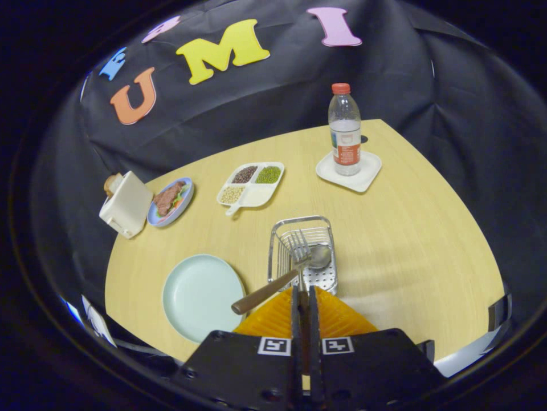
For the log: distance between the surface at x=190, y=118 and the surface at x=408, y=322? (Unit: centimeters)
98.9 centimetres
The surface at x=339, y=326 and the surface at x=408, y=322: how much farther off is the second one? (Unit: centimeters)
7.3 centimetres
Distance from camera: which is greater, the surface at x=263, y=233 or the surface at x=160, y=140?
the surface at x=160, y=140
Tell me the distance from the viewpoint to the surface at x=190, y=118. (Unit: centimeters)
66.9 centimetres
